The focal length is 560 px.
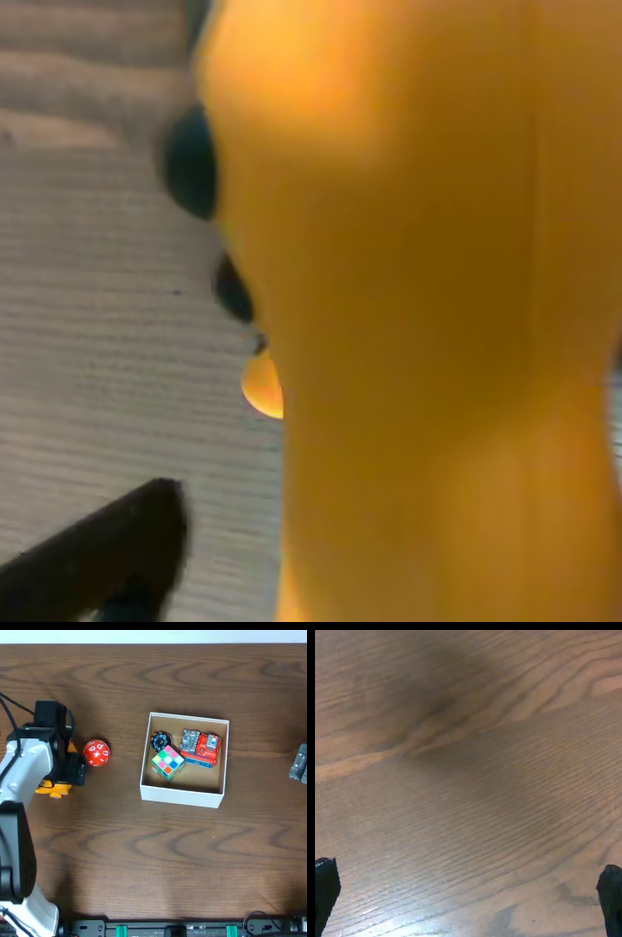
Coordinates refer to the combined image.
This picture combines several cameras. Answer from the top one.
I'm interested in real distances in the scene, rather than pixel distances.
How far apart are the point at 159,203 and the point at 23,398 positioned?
0.237ft

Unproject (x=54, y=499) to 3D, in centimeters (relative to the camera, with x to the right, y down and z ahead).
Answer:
(-7.2, 5.4, 17.5)

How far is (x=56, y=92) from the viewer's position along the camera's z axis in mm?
135

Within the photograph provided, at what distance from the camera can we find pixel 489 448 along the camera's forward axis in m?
0.061

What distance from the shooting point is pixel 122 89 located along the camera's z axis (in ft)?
0.422

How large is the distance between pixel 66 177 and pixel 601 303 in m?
0.123

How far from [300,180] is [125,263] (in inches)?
3.72

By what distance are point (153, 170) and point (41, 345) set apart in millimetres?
59

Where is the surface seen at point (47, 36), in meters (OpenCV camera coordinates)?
(-0.055, -0.059, 0.131)

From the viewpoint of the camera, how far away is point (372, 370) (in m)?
0.062

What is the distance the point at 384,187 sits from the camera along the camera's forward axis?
0.055 m

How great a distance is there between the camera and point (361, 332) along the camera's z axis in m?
0.061

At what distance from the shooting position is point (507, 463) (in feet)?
0.202

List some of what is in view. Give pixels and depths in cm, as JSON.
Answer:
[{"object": "orange toy", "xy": [479, 260], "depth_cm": 5.5}]

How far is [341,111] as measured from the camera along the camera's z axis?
5.4cm

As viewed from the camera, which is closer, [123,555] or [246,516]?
[123,555]

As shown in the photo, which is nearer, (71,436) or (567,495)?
(567,495)

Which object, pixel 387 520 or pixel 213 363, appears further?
pixel 213 363
